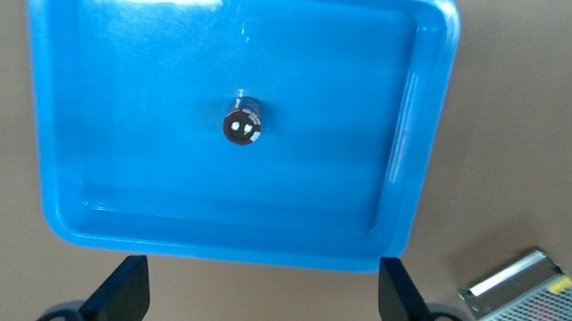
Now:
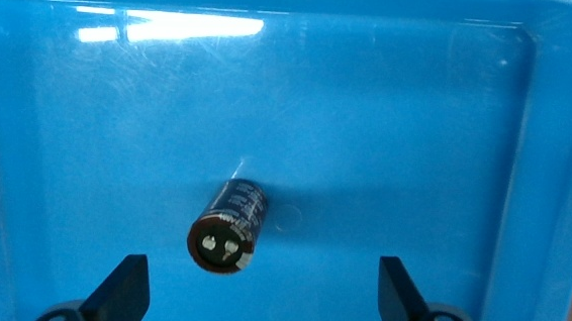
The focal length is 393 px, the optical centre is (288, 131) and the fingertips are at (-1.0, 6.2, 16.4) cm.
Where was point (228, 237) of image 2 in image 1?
[247, 122]
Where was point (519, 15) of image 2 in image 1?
[410, 8]
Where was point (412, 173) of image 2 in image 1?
[348, 95]
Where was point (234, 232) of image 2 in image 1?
[251, 119]
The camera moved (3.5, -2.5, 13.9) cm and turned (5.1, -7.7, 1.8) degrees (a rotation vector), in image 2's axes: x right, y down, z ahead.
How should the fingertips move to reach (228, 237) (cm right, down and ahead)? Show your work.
In image 1: (247, 122)
Lens distortion: small
Corrected for the turn = (247, 122) rotated by (-5.1, 7.7, -1.8) degrees = (300, 157)
Parallax in y = 157 - 237 = -80 px
Pixels from centre = 157 - 131 = 26 px
Depth = (focal length · move down - pixels from centre · move ahead) / parallax = (393 · (-2.5) - 26 · 13.9) / (-80) = (-982.5 - 361.4) / (-80) = -1343.9 / (-80) = 16.8 cm
Right of the camera = (x - centre x) · depth / focal length = (228 - 288) · 16.8 / 393 = -2.6 cm
Down from the camera = (y - centre y) · depth / focal length = (237 - 131) · 16.8 / 393 = 4.5 cm
Offset = (right, down, depth) - fingertips = (-2.6, 4.5, 16.8) - (-1.0, 6.2, 16.4) = (-1.6, -1.7, 0.4) cm
Between the fingers? maybe
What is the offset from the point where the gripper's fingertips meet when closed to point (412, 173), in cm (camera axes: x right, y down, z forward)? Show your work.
In image 1: (348, 95)
Lens distortion: small
Corrected for the turn = (348, 95) rotated by (-5.1, 7.7, -1.8) degrees = (402, 127)
Parallax in y = 127 - 173 = -46 px
Pixels from centre = 127 - 131 = -4 px
Depth = (focal length · move down - pixels from centre · move ahead) / parallax = (393 · (-2.5) - (-4) · 13.9) / (-46) = (-982.5 - (-55.6)) / (-46) = -926.9 / (-46) = 20.1 cm
Right of the camera = (x - centre x) · depth / focal length = (412 - 288) · 20.1 / 393 = 6.3 cm
Down from the camera = (y - centre y) · depth / focal length = (173 - 131) · 20.1 / 393 = 2.1 cm
Offset = (right, down, depth) - fingertips = (6.3, 2.1, 20.1) - (-1.0, 6.2, 16.4) = (7.3, -4.1, 3.7) cm
Between the fingers? no
